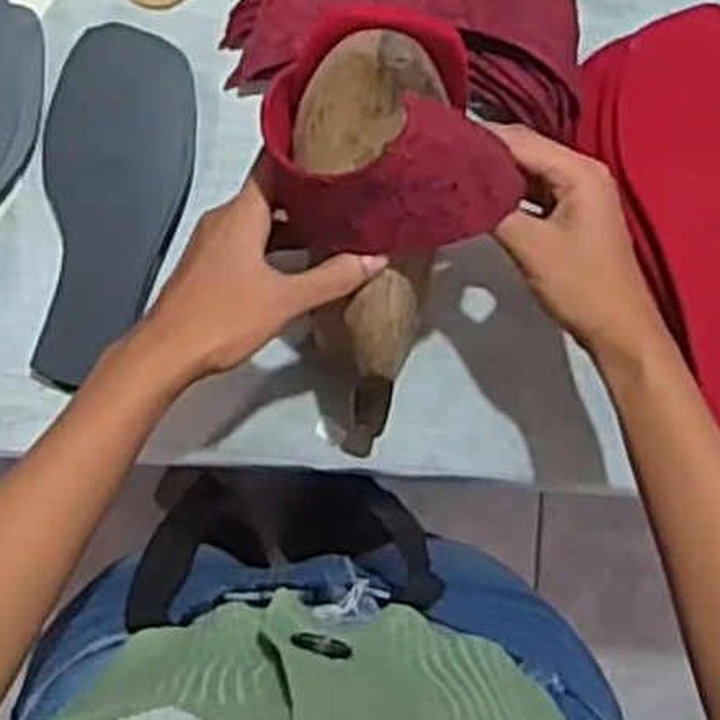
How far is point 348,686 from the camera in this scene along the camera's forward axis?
357 mm

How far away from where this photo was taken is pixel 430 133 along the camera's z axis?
1.518 ft

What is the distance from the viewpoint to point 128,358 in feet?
1.630

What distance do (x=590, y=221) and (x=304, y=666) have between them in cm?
26.3

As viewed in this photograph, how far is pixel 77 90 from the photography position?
631 millimetres

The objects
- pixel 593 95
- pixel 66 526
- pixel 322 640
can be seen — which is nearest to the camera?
pixel 322 640

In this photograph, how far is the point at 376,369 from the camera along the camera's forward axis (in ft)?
1.778

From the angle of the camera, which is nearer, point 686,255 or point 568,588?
point 686,255

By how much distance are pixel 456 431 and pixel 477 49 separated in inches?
8.79

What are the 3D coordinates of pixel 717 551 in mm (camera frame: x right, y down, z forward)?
(146, 78, 477)

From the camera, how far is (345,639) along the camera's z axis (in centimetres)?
40.7

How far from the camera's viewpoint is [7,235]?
0.641 meters

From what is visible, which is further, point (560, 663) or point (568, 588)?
point (568, 588)

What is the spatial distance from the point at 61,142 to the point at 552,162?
28.7 centimetres

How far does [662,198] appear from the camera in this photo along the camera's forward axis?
0.626 m

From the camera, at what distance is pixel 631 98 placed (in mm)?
632

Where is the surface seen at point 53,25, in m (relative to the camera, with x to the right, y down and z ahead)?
(-0.184, -0.202, 0.642)

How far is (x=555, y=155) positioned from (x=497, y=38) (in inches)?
4.66

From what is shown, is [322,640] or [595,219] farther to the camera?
[595,219]

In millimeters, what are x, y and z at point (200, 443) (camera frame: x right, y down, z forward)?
(-95, 49, 651)

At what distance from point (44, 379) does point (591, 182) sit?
32.7cm

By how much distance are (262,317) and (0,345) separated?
0.209 metres

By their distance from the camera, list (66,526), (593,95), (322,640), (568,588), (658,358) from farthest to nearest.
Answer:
1. (568,588)
2. (593,95)
3. (658,358)
4. (66,526)
5. (322,640)
